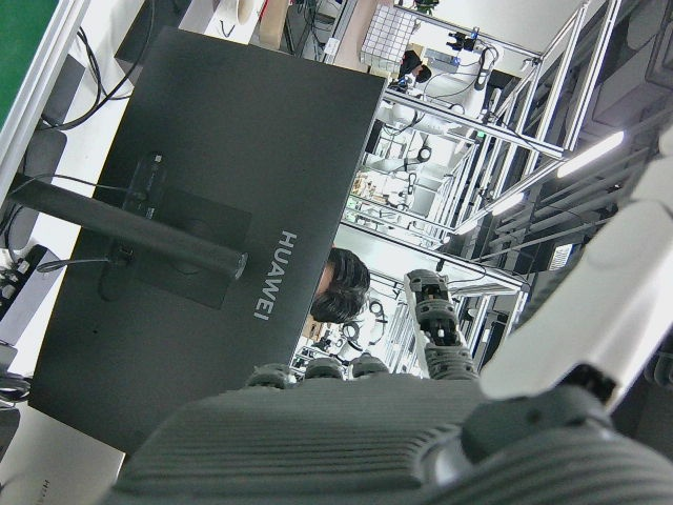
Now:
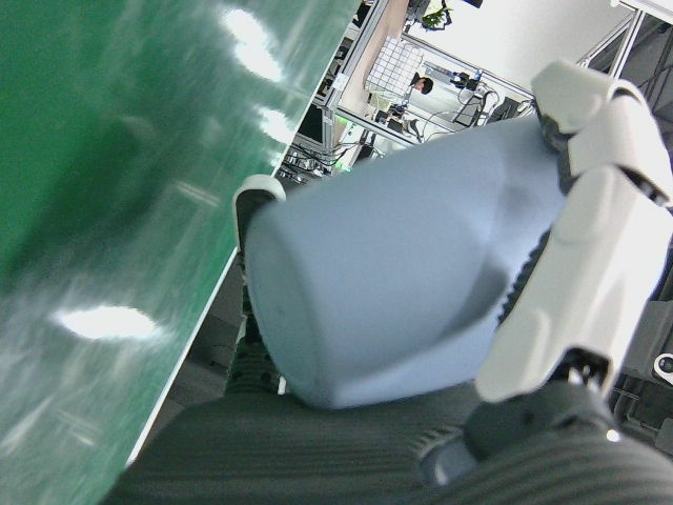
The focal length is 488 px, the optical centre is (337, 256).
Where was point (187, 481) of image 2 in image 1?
on the gripper
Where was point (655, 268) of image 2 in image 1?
out of view
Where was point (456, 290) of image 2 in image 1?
out of view
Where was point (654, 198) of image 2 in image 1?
out of view
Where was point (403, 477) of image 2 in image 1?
on the gripper
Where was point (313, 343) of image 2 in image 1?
out of view
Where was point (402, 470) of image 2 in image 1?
on the gripper
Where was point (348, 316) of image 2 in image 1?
out of view
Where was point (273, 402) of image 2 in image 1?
on the gripper
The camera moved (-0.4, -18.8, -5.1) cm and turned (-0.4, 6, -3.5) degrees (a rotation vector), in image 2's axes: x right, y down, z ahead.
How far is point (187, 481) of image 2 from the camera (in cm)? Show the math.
Same point in image 1: it moves with the camera, so can't triangulate
Estimated depth ≈ 7.7 cm
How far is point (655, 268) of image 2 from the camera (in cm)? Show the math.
Same point in image 1: out of view, so can't triangulate
Estimated depth ≈ 8.3 cm
